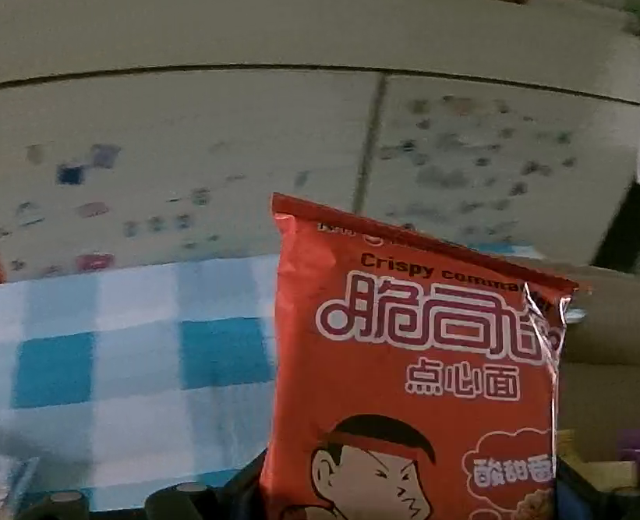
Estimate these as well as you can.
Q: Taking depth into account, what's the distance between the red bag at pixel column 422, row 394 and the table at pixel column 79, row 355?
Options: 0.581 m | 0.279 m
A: 0.279 m
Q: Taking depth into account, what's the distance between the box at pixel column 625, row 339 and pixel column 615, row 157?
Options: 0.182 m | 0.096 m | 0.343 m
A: 0.182 m
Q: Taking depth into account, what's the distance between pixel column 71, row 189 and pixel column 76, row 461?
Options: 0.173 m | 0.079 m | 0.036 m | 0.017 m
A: 0.173 m
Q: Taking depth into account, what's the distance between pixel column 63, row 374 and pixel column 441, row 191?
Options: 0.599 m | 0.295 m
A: 0.295 m
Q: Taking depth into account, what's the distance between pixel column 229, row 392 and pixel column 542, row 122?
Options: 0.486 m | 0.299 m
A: 0.299 m
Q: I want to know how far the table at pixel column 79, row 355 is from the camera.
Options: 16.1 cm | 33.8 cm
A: 33.8 cm
